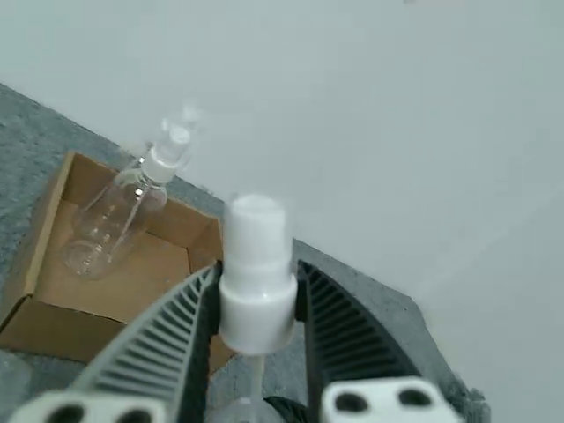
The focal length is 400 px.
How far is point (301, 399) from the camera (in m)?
0.382
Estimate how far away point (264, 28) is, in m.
0.451
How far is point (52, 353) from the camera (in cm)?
25.5
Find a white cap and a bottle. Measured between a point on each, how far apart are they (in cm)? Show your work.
White cap: at (257, 285), depth ~ 11.4 cm
Bottle: at (108, 226), depth ~ 32.2 cm
Offset across the image ~ 13.3 cm
Depth offset = 32.2 - 11.4 = 20.8 cm
Total distance = sqrt(offset across the image**2 + depth offset**2) = sqrt(13.3**2 + 20.8**2) = 24.7 cm
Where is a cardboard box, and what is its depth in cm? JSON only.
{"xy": [57, 313], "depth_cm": 23.2}
